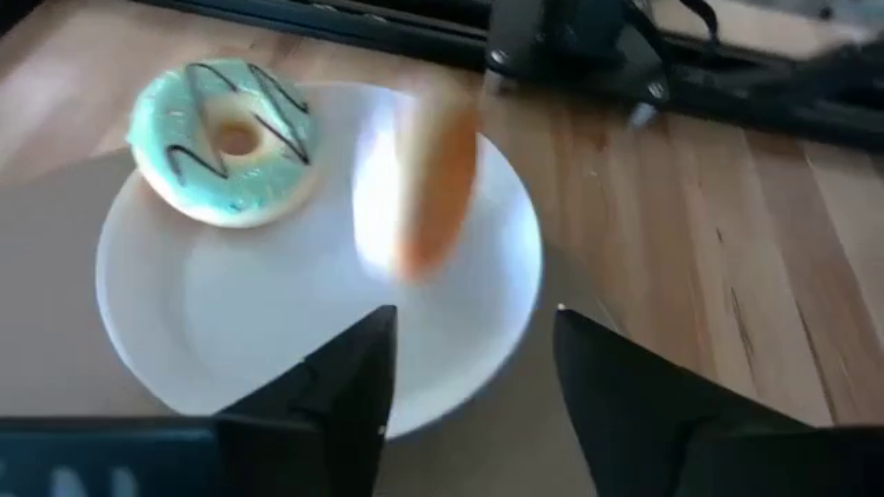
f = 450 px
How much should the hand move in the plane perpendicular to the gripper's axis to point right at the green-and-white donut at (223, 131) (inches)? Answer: left 4.7 in and up 1.4 in
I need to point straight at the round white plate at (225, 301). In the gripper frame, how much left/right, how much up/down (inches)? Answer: left 4.3 in and down 1.3 in
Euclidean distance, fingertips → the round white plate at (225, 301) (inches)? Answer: roughly 5.5 in
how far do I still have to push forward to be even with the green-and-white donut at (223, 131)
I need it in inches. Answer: roughly 5.0 in
